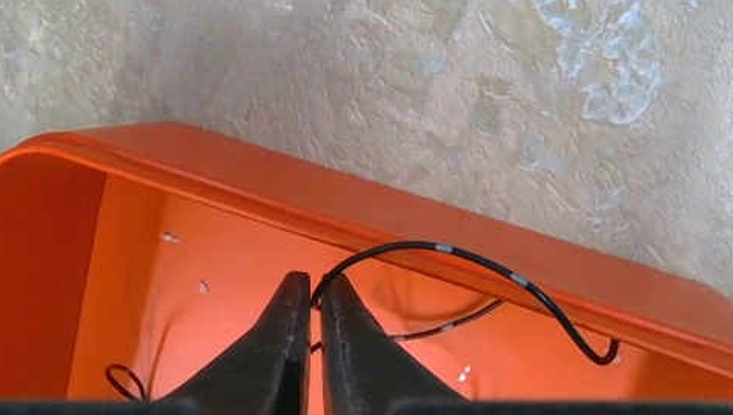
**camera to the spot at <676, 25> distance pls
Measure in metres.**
~0.161 metres

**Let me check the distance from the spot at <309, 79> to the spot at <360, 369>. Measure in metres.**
~0.107 metres

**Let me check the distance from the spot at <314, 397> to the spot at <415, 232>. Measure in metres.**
~0.050 metres

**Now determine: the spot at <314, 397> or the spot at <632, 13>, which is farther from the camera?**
the spot at <632, 13>

